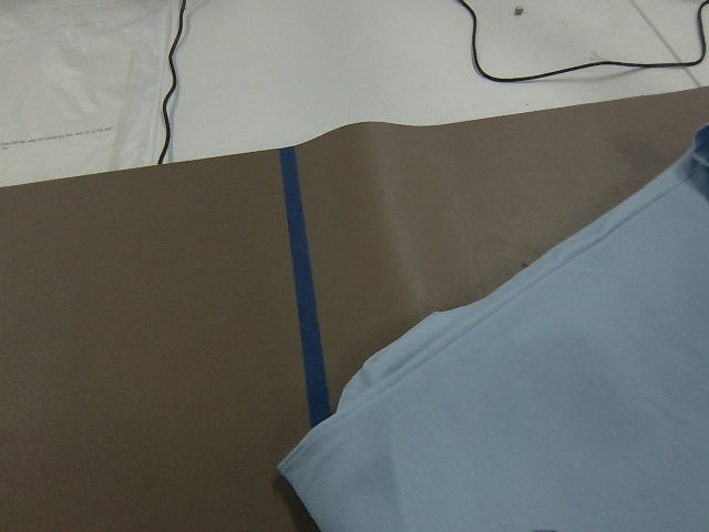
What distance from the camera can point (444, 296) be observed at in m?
0.28

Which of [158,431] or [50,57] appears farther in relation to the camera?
[50,57]

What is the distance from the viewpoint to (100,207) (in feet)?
1.04

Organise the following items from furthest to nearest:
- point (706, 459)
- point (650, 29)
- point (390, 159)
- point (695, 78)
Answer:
point (650, 29), point (695, 78), point (390, 159), point (706, 459)

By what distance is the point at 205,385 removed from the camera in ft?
0.83

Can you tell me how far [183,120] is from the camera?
50.3 centimetres

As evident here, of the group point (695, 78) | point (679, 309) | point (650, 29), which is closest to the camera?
point (679, 309)

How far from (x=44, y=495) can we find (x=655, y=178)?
1.209 feet

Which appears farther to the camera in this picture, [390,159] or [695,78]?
[695,78]

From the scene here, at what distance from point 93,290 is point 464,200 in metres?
0.22

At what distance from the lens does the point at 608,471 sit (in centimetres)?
22.5

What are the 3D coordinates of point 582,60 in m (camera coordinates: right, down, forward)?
(0.237, -0.218, 0.536)

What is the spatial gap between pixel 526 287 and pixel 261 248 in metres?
0.15

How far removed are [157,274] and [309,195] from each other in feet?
0.33

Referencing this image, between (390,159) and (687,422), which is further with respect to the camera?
(390,159)

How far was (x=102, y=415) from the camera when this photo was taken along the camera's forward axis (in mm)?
247

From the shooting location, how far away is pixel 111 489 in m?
0.23

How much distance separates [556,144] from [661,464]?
197 mm

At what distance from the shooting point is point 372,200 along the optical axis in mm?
311

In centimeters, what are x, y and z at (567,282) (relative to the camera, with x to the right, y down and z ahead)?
(11.0, 0.7, 26.6)

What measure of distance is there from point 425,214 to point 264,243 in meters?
0.10

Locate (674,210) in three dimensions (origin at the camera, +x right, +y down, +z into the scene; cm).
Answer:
(17.9, -3.3, 28.8)

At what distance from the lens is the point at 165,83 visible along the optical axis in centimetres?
53.3
